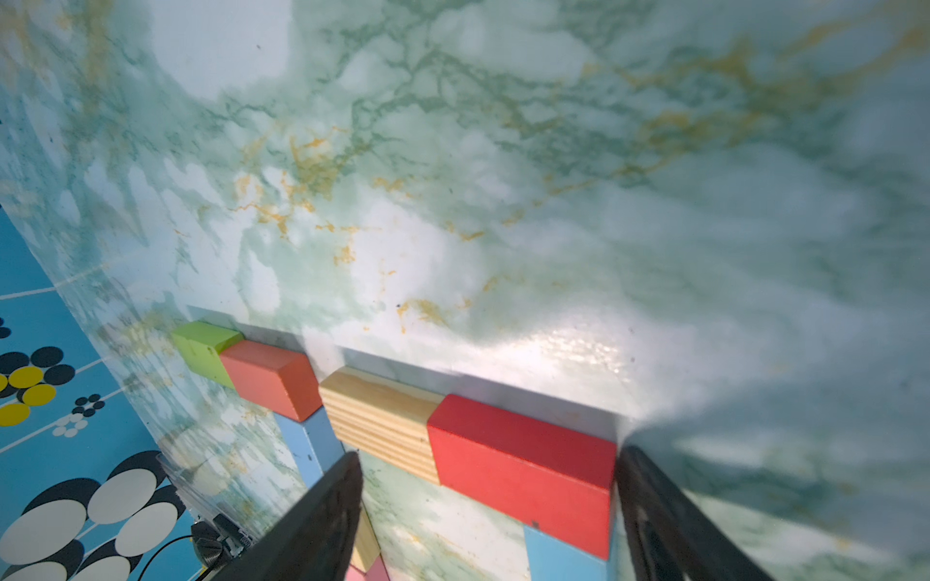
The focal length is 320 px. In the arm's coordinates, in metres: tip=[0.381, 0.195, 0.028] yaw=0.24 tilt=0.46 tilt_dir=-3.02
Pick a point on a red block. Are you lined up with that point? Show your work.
Red block: at (518, 467)
Spot straight below the gripper: (492, 454)
Offset right in the picture: about 0.009 m
Offset up in the picture: about 0.000 m
Picture right, in the arm's axes = (cos(yaw), sin(yaw)) = (cos(0.24), sin(0.24)) = (0.971, 0.238)
Picture up, in the arm's axes = (-sin(yaw), cos(yaw)) = (-0.238, 0.971)
Move = offset right * picture right + offset up * picture up = 0.009 * (0.971, 0.238) + 0.000 * (-0.238, 0.971) = (0.009, 0.002) m
Goal = tip + move = (0.381, 0.195) + (0.009, 0.002) = (0.390, 0.197) m
Length of the move = sqrt(0.009^2 + 0.002^2) = 0.009 m
Lined up (within 0.02 m)? 0.009 < 0.02, so yes
